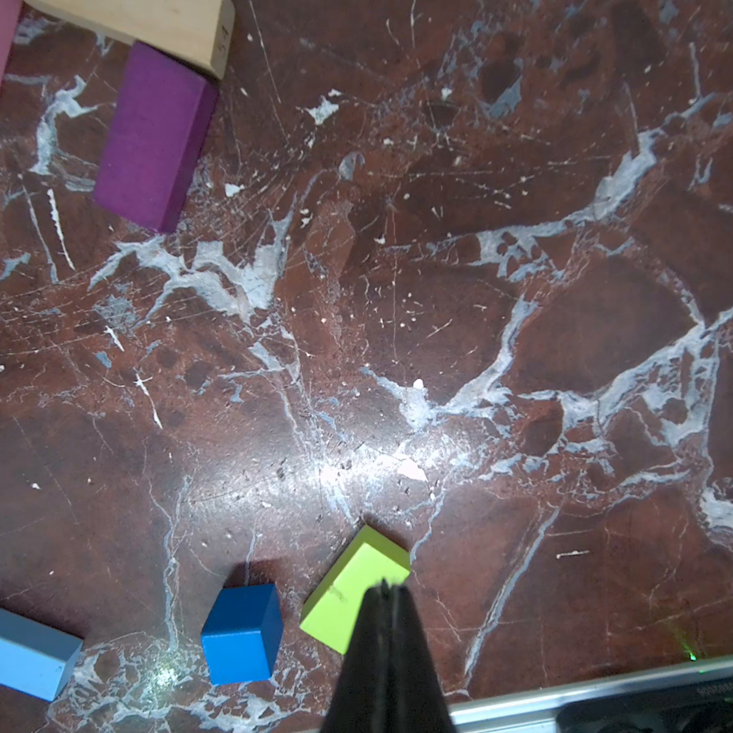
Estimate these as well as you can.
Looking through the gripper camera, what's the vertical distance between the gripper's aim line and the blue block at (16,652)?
13.7 cm down

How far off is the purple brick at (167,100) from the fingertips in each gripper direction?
8.8 cm left, then 10.3 cm up, then 12.5 cm forward

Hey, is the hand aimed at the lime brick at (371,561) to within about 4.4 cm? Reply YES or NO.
NO

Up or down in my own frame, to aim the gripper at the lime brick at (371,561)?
down

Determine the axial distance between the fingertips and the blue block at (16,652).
6.8 cm

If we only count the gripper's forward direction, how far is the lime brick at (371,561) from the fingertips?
8.3 cm

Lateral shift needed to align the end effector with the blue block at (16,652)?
19.9 cm left

